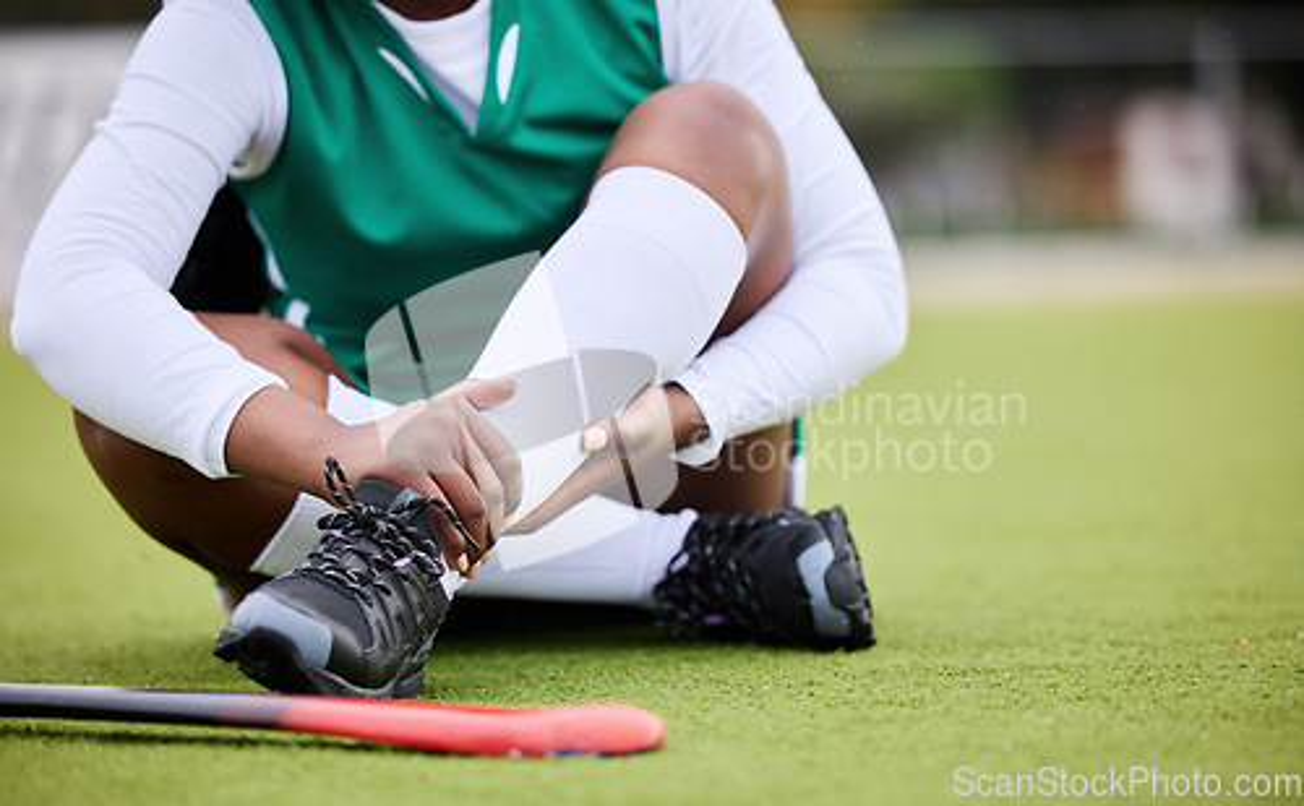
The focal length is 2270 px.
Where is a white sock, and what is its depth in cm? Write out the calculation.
Position in the image: (611, 303)
Endpoints: (520, 512), (697, 189)
Apparent size = √((697 − 520)² + (512 − 189)²) = 368 px
True size ≈ 26.7 cm
Depth = focal length × true size ÷ apparent size = 2270 × 26.7 ÷ 368 = 164.7 cm
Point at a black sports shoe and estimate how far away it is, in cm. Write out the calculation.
Position in the image: (350, 601)
Endpoints: (272, 687), (439, 502)
Apparent size = √((439 − 272)² + (687 − 502)²) = 249 px
True size ≈ 16.6 cm
Depth = focal length × true size ÷ apparent size = 2270 × 16.6 ÷ 249 = 151.3 cm
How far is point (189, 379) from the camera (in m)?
1.54
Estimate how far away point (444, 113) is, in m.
1.82
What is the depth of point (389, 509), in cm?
151.9
